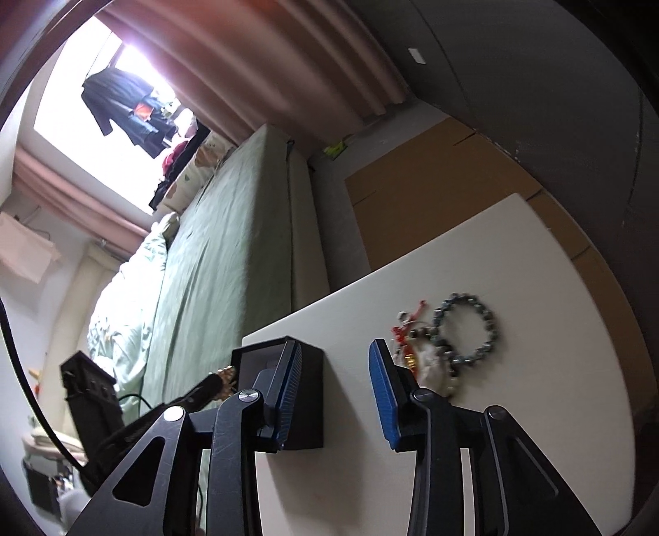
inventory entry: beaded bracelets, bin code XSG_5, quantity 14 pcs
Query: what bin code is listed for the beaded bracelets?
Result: bin code XSG_5
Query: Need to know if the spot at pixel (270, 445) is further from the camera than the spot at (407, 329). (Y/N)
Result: N
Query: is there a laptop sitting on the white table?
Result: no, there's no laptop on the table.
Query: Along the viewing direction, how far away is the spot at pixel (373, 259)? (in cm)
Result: 87.9
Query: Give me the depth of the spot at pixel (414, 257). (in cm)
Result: 25.7
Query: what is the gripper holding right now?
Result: the gripper isn't holding anything, its jaws are open.
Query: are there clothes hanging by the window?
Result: yes, there are
